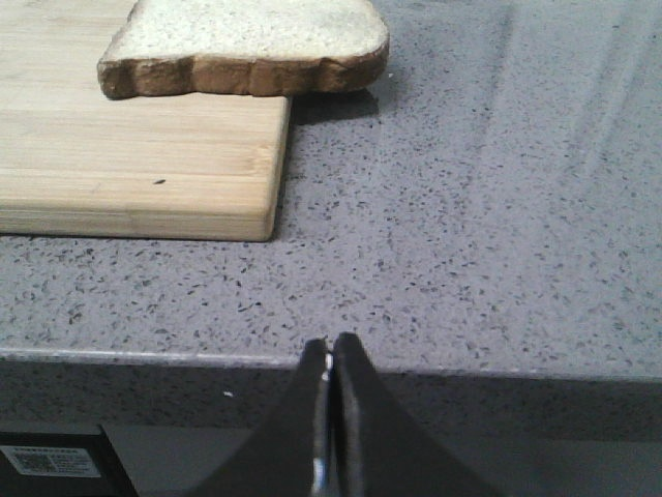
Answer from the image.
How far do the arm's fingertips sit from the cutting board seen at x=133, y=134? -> Around 15.0 centimeters
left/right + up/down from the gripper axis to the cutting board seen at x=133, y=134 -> 8.5 centimeters to the left, 3.6 centimeters up
